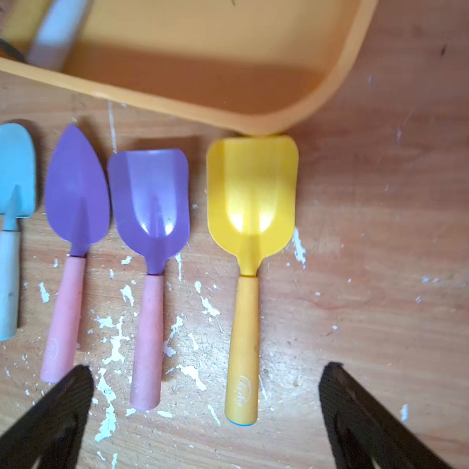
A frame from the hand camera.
1. To bring the pink handle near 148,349 to the light blue rounded shovel near 5,149, is the motion to the right or to the left in the image?
A) left B) right
A
2. Along the horizontal axis, is the end effector right of the purple shovel near 148,176?
A) No B) Yes
B
3. Seen in this image, does the gripper lie right or left of the yellow shovel near 252,167?
A) left B) right
A
4. Based on this camera view, which vertical direction (down or up) increases the gripper's clearance from the purple shovel near 148,176?
A) down B) up
A
5. In the displayed image, does the pink handle lie down or up relative to the light blue rounded shovel near 5,149?
A) up B) down
B
6. Judging by the image, which way, down or up, should the pink handle go to reach the yellow shovel near 252,167?
A) up B) down
A
7. Advancing 3.3 inches: do the gripper fingertips stop short of the light blue rounded shovel near 5,149?
A) Yes B) No
A
